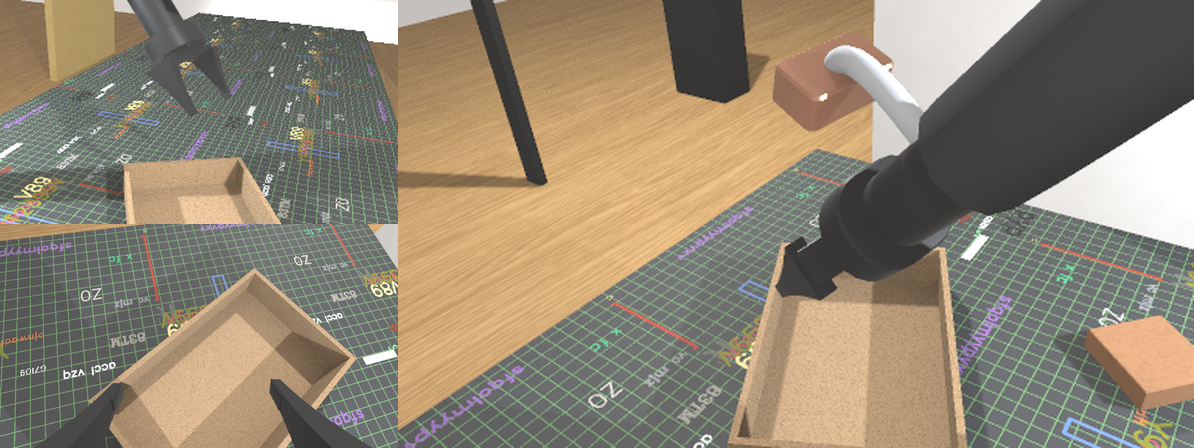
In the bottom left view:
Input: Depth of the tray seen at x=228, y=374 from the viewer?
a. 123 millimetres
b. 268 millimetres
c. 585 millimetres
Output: b
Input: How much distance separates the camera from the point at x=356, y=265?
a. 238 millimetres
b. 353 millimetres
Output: b
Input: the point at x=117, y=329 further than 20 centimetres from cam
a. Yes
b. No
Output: a
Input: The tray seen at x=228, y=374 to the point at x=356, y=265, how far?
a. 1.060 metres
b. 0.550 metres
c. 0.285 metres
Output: c
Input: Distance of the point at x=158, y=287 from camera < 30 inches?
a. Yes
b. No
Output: a
